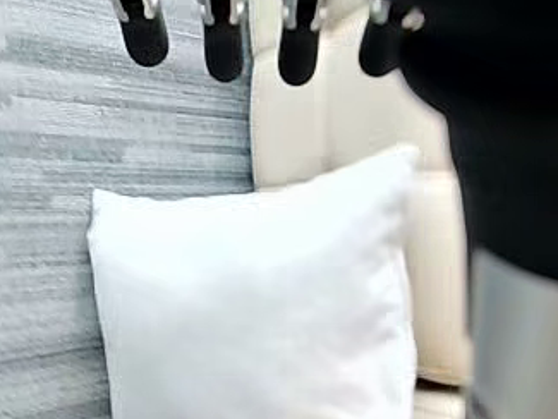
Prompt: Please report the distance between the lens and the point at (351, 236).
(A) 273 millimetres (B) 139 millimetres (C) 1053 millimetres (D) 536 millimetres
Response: D

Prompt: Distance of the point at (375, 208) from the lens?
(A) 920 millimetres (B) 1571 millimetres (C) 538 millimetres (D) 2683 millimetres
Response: C

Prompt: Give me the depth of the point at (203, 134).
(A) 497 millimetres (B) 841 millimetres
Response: B

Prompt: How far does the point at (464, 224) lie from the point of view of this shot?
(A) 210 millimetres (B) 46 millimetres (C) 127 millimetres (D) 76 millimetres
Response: D

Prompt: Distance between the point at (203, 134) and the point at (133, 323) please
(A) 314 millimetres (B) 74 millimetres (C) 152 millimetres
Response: A

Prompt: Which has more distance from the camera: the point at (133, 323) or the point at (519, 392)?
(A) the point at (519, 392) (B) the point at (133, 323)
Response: B

